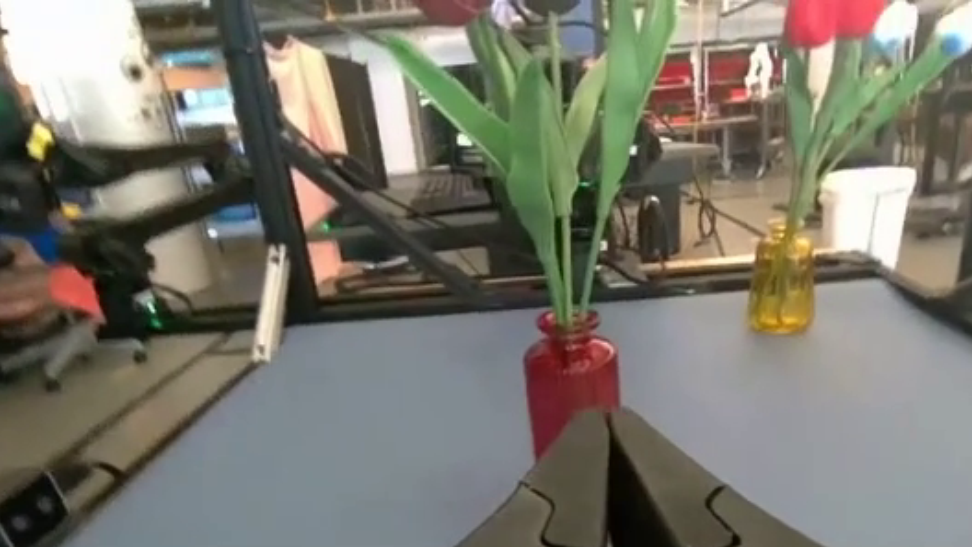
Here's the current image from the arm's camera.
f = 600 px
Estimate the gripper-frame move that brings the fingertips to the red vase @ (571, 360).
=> Right 0.1 centimetres, down 6.3 centimetres, forward 18.6 centimetres.
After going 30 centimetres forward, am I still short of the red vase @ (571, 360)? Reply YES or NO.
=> NO.
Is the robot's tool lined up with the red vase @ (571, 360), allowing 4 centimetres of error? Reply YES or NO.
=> NO.
